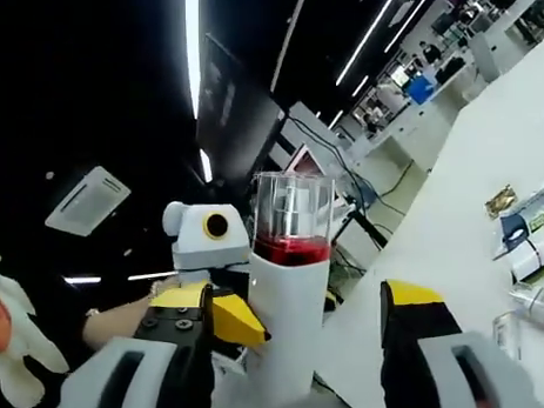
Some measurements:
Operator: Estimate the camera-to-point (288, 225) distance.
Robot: Seen from the camera, point (288, 225) lies at a depth of 0.13 m.
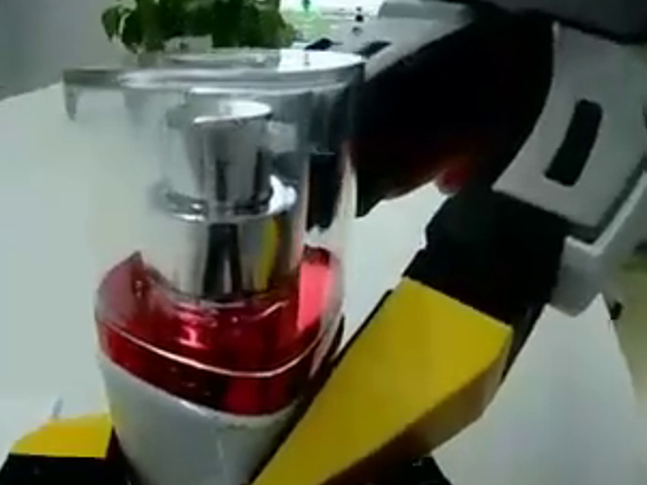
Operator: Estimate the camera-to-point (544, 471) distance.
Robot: Seen from the camera, point (544, 471) lies at a depth of 0.19 m.
